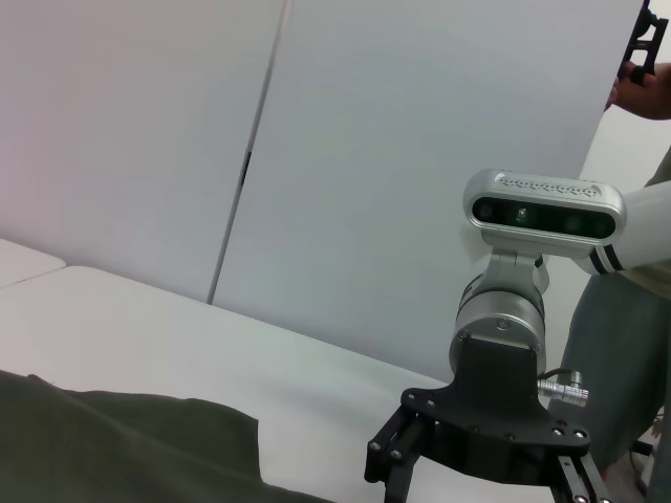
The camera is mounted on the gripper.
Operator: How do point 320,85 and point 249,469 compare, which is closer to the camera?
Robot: Point 249,469
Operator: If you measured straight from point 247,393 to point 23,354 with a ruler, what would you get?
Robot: 19.5 centimetres
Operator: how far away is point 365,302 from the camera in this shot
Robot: 80.4 centimetres
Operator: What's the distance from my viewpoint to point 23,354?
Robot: 54.8 centimetres
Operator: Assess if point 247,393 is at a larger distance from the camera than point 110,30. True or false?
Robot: False
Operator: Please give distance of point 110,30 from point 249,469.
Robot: 56.4 centimetres
